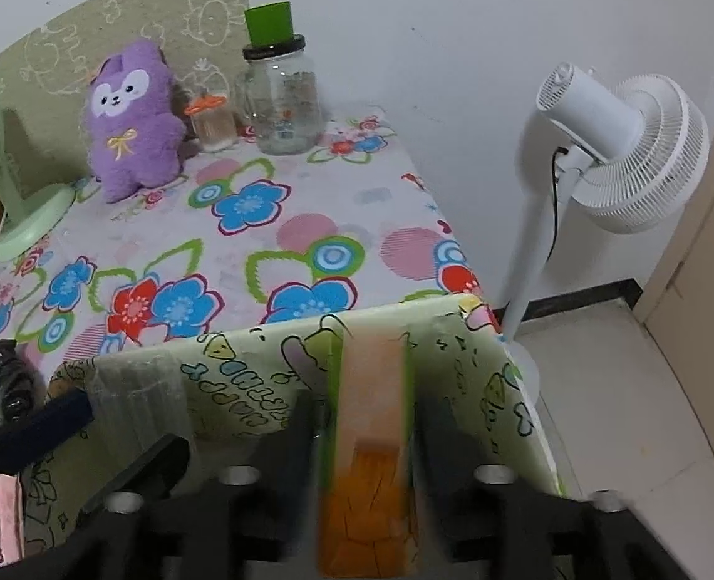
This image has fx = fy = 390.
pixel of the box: (499, 396)
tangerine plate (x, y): Not in view.
